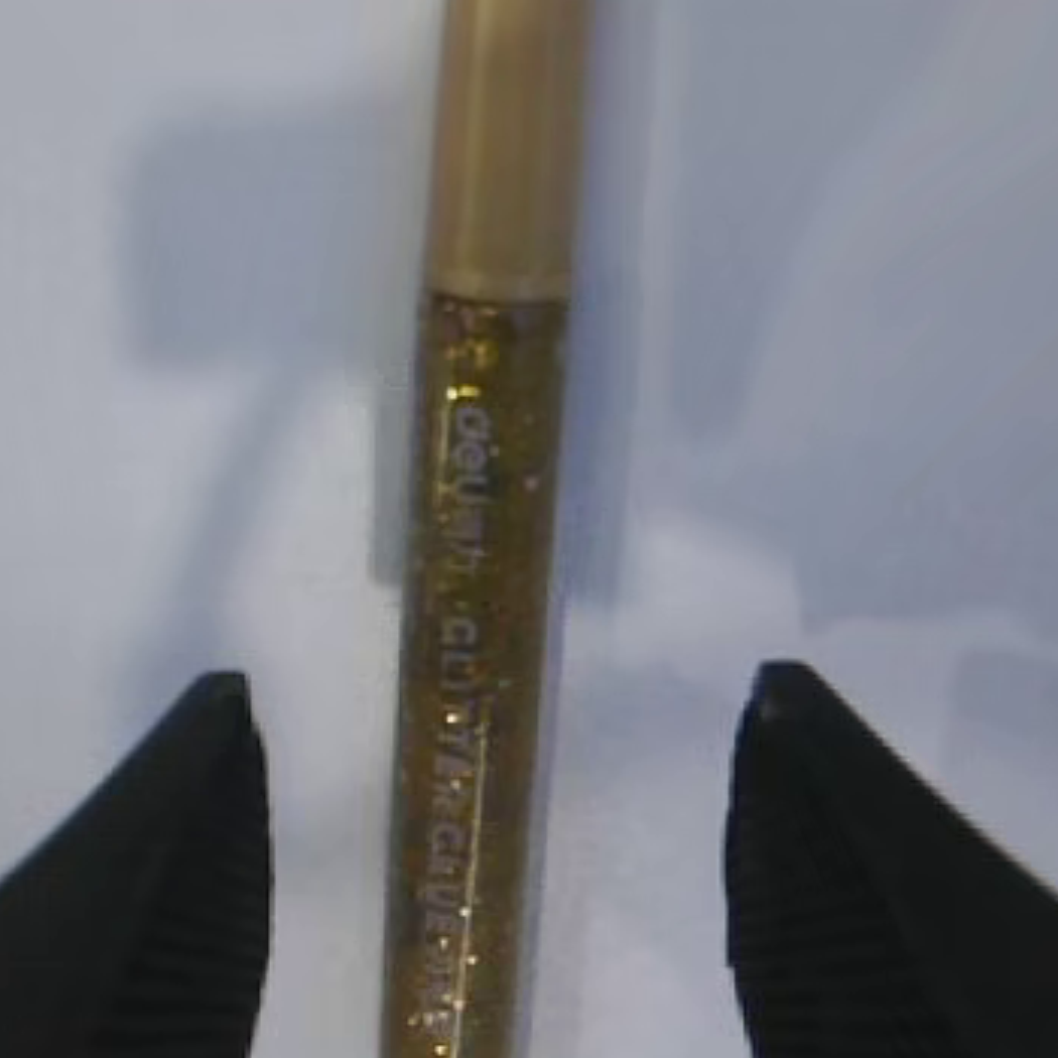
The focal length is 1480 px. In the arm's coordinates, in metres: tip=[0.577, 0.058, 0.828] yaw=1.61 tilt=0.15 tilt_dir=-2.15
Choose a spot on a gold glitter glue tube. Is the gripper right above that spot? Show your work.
Gold glitter glue tube: pixel (485, 642)
Going straight down, the gripper lands at: (509, 618)
Gap right in the picture ≈ -0.002 m
Gap up in the picture ≈ -0.003 m
Picture right, in the arm's axes = (cos(yaw), sin(yaw)) = (cos(1.61), sin(1.61)) = (-0.039, 0.999)
Picture up, in the arm's axes = (-sin(yaw), cos(yaw)) = (-0.999, -0.039)
Move = gap right × picture right + gap up × picture up = -0.002 × (-0.039, 0.999) + (-0.003) × (-0.999, -0.039) = (0.003, -0.002) m
New position = tip + move = (0.577, 0.058) + (0.003, -0.002) = (0.580, 0.056) m
Distance to move = √(0.003² + (-0.002)²) = 0.004 m
Lined up (within 0.02 m)? 0.004 < 0.02, so yes
